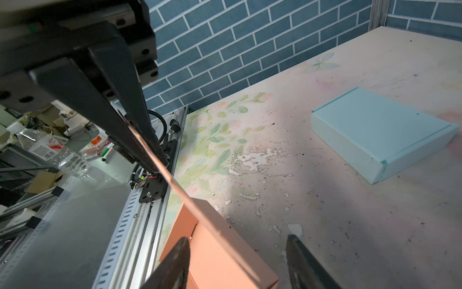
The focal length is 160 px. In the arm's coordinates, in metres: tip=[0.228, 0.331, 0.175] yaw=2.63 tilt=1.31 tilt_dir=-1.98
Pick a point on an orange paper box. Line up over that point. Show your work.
Orange paper box: at (215, 272)
Going straight down, the gripper lands: below the image
Offset right in the image ≈ -0.079 m
Offset up in the image ≈ 0.023 m
Image right, in the arm's axes = (cos(yaw), sin(yaw)) = (cos(2.63), sin(2.63)) = (-0.872, 0.490)
Image up, in the arm's axes = (-sin(yaw), cos(yaw)) = (-0.490, -0.872)
Move = offset right * image right + offset up * image up = -0.079 * (-0.872, 0.490) + 0.023 * (-0.490, -0.872) = (0.058, -0.059) m
Target = tip + move = (0.228, 0.331) + (0.058, -0.059) = (0.286, 0.272) m
Length of the move = sqrt(0.058^2 + (-0.059)^2) = 0.083 m
Lined up already (within 0.02 m)? 0.083 >= 0.02, so no
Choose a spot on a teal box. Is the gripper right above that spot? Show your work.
Teal box: at (381, 134)
Going straight down, the gripper lands: below the image
Offset right in the image ≈ 0.188 m
Offset up in the image ≈ 0.154 m
Image right, in the arm's axes = (cos(yaw), sin(yaw)) = (cos(2.63), sin(2.63)) = (-0.872, 0.490)
Image up, in the arm's axes = (-sin(yaw), cos(yaw)) = (-0.490, -0.872)
Move = offset right * image right + offset up * image up = 0.188 * (-0.872, 0.490) + 0.154 * (-0.490, -0.872) = (-0.239, -0.042) m
Target = tip + move = (0.228, 0.331) + (-0.239, -0.042) = (-0.011, 0.289) m
Length of the move = sqrt((-0.239)^2 + (-0.042)^2) = 0.243 m
Lined up (within 0.02 m)? 0.243 >= 0.02, so no
